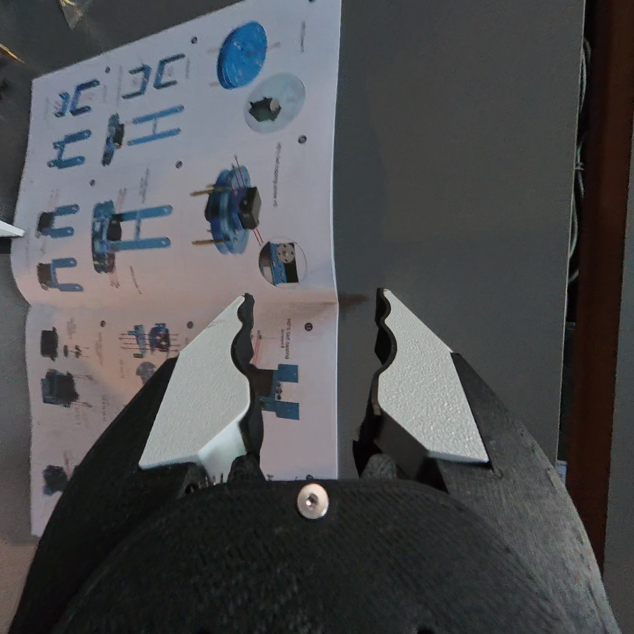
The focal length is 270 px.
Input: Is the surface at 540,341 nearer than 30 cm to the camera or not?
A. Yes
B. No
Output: A
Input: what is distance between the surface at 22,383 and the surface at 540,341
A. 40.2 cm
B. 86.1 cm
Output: A
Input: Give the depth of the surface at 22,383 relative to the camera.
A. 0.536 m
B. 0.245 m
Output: B
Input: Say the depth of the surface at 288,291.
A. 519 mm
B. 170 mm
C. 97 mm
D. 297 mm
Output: B
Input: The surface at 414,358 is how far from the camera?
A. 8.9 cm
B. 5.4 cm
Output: A
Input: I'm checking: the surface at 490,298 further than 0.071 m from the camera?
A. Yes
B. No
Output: A
